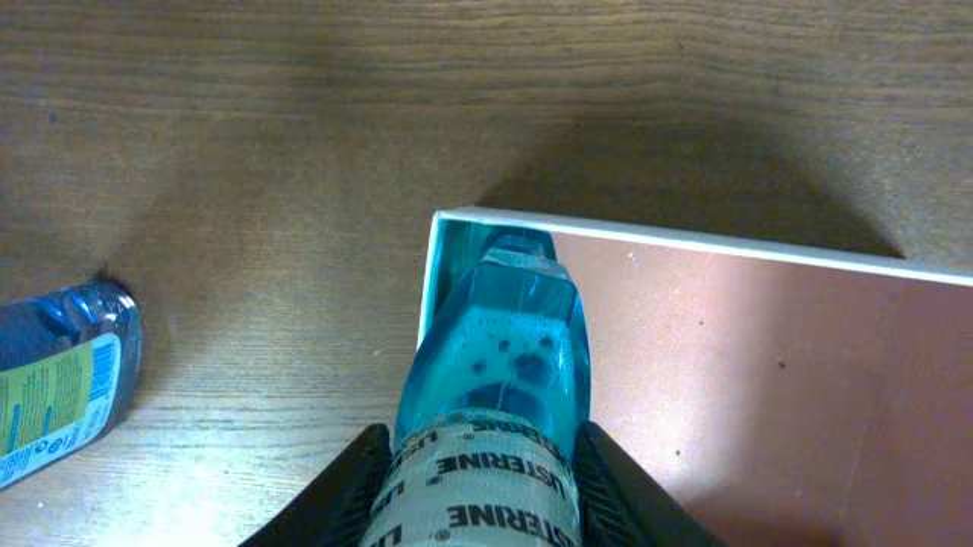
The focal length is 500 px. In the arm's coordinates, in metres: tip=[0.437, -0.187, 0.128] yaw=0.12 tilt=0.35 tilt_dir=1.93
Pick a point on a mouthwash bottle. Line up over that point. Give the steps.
Mouthwash bottle: pixel (478, 491)
Spot straight below the gripper: (510, 313)
Gap right in the picture ≈ 0.002 m
Gap up in the picture ≈ 0.006 m (measured parallel to the ground, though from here the point appears below the landing spot)
Picture right, in the arm's axes = (cos(yaw), sin(yaw)) = (cos(0.12), sin(0.12)) = (0.993, 0.120)
Picture up, in the arm's axes = (-sin(yaw), cos(yaw)) = (-0.120, 0.993)
Move = gap right × picture right + gap up × picture up = 0.002 × (0.993, 0.120) + 0.006 × (-0.120, 0.993) = (0.001, 0.006) m
New position = tip + move = (0.437, -0.187) + (0.001, 0.006) = (0.438, -0.181) m
Distance to move = √(0.001² + 0.006²) = 0.006 m
Already lined up (within 0.02 m)? 0.006 < 0.02, so yes
